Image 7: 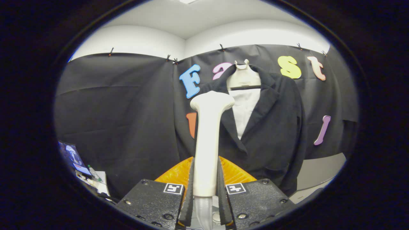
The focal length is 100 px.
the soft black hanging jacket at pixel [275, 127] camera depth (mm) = 277
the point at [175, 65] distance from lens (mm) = 1061
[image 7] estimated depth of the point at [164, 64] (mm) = 932
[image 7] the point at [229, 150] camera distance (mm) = 347
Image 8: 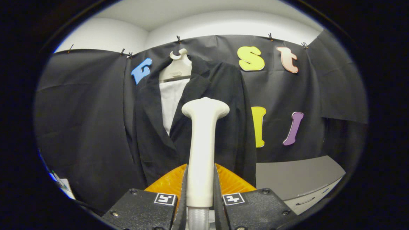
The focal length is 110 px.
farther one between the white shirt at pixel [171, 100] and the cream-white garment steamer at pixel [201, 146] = white shirt
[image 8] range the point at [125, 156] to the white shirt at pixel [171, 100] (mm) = 996
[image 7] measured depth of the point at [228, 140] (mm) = 352
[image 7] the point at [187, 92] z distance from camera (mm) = 993
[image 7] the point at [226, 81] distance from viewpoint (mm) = 380
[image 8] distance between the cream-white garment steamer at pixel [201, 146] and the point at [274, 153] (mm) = 787
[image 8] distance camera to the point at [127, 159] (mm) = 849
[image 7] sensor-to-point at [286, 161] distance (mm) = 234
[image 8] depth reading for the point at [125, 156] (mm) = 838
